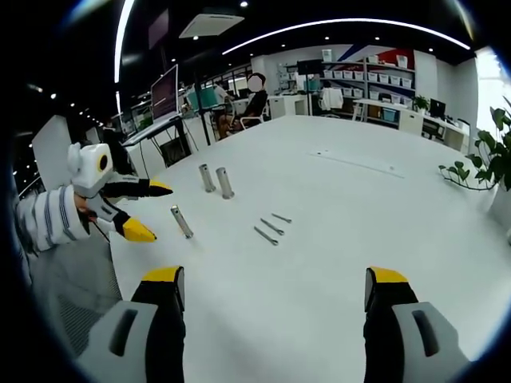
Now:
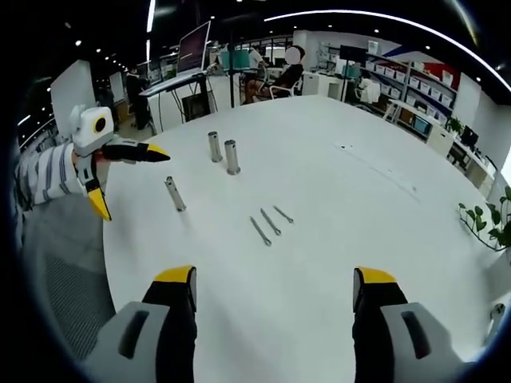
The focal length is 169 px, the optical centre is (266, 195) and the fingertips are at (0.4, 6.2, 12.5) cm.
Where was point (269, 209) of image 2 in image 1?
[268, 217]
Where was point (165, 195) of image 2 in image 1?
[172, 226]
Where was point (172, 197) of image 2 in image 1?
[179, 225]
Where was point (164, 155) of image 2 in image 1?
[166, 189]
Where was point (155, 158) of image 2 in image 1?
[157, 192]
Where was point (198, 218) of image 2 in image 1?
[207, 238]
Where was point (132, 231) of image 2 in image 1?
[146, 261]
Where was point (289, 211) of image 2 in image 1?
[286, 214]
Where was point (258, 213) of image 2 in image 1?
[259, 222]
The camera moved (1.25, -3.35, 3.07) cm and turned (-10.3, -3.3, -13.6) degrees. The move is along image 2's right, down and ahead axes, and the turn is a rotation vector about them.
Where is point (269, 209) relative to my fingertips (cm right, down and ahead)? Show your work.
Match in image 1: (268, 217)
Lens distortion: small
Corrected for the turn = (268, 217) rotated by (10.3, 3.3, 13.6) degrees = (276, 188)
Disparity in y = 188 - 209 = -21 px
Pixels from centre = 188 - 195 = -7 px
Depth = (focal length * move down - pixels from centre * move ahead) / disparity = (169 * (-3.35) - (-7) * 3.07) / (-21) = (-566.15 - (-21.49)) / (-21) = -544.66 / (-21) = 25.9 cm
Right of the camera ~ 0.5 cm
Down from the camera ~ 2.3 cm
From the fingertips = (right, down, depth) - fingertips = (0.5, 2.3, 25.9) - (0.4, 6.2, 12.5) = (0.1, -3.9, 13.4) cm
Between the fingers? no
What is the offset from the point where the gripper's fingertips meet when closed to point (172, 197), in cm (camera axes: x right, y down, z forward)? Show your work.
Match in image 1: (179, 225)
Lens distortion: significant, but it mostly cancels in the depth
Corrected for the turn = (179, 225) rotated by (10.3, 3.3, 13.6) degrees = (190, 175)
Disparity in y = 175 - 197 = -22 px
Pixels from centre = 175 - 195 = -20 px
Depth = (focal length * move down - pixels from centre * move ahead) / disparity = (169 * (-3.35) - (-20) * 3.07) / (-22) = (-566.15 - (-61.4)) / (-22) = -504.75 / (-22) = 22.9 cm
Right of the camera ~ -14.3 cm
Down from the camera ~ 0.3 cm
From the fingertips = (right, down, depth) - fingertips = (-14.3, 0.3, 22.9) - (0.4, 6.2, 12.5) = (-14.7, -5.9, 10.4) cm
Between the fingers? no
